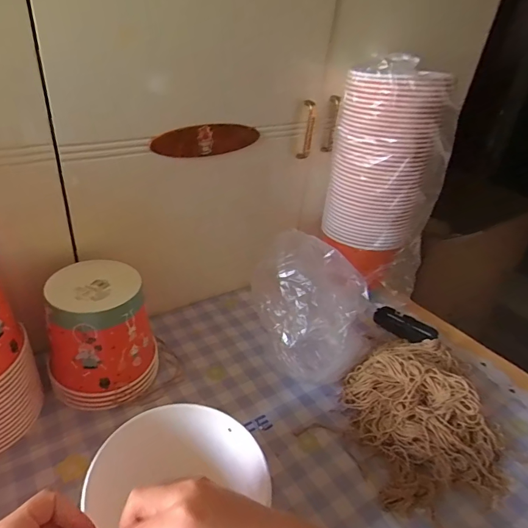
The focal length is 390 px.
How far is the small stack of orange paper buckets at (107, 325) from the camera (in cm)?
57.1
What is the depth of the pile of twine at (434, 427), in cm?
56.3
